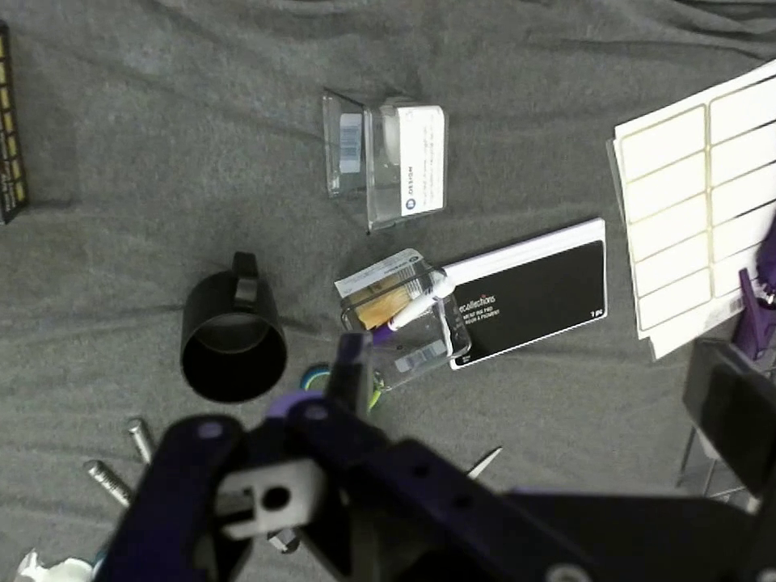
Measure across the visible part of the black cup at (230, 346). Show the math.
Actual span: about 11.6 cm
Edges: (212, 276), (245, 400)
Span in the image = sqrt((245 - 212)^2 + (400 - 276)^2) = 128 px
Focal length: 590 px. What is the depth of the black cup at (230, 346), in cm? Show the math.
Distance = focal length * actual span / span in the image = 590 * 11.6 / 128 = 53.5 cm
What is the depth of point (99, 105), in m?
0.47
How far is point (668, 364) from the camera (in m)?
0.80
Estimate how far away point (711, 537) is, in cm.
8.6
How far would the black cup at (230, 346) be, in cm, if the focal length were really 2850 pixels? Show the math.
Distance = focal length * actual span / span in the image = 2850 * 11.6 / 128 = 258.3 cm
